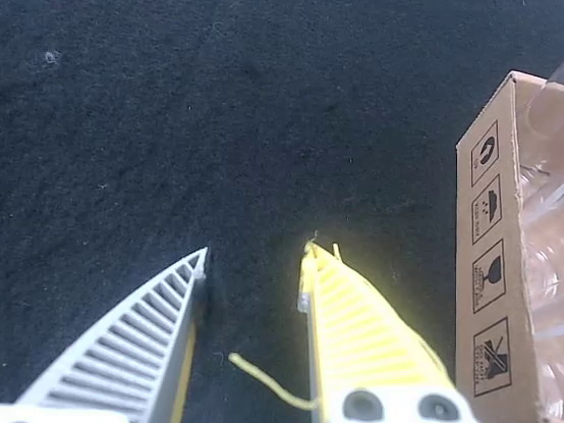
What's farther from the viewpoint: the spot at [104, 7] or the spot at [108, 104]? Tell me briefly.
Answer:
That would be the spot at [104, 7].
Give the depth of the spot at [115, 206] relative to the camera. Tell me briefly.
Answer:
Roughly 18.8 cm from the viewpoint.
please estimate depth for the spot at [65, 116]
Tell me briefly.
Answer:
About 21.4 cm from the camera.
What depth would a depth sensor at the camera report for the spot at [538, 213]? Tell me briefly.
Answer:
Around 20.1 cm.
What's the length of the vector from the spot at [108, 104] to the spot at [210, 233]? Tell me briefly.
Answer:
Roughly 9.0 cm in a straight line.
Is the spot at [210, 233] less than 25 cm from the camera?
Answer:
Yes.
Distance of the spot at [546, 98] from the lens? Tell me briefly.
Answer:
That's 18.5 cm.
